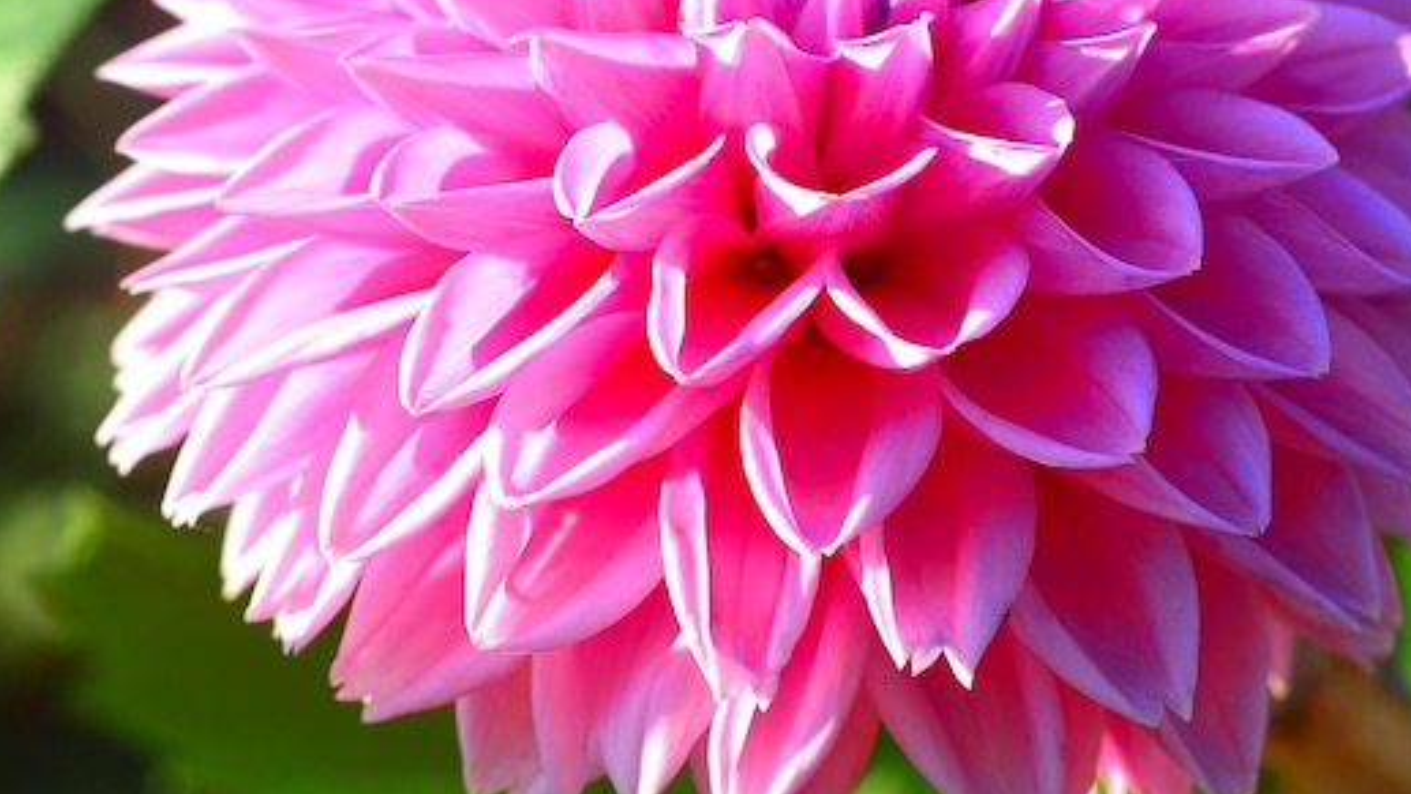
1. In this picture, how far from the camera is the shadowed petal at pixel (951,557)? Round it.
Its depth is about 0.25 metres.
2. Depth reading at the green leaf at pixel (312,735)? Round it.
Approximately 0.34 metres.
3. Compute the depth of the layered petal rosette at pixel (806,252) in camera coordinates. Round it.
I'd say 0.26 metres.
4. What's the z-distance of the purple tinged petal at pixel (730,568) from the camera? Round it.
0.25 metres from the camera.
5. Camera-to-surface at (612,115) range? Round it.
Depth: 0.25 metres.
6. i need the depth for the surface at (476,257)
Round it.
It's roughly 0.25 metres from the lens.
